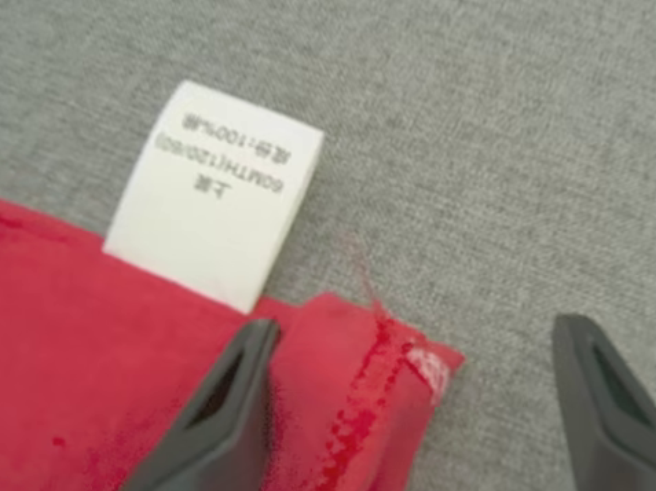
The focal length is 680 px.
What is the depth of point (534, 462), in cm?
11.1
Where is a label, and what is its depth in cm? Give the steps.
Position in the image: (228, 157)
Endpoints: (175, 281), (252, 105)
Span in the image = √((252 − 175)² + (281 − 105)²) = 192 px
Physical span ≈ 3.3 cm
Depth = focal length × physical span / span in the image = 680 × 3.3 / 192 = 11.7 cm
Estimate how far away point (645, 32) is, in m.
0.160
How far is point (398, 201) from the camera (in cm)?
13.1
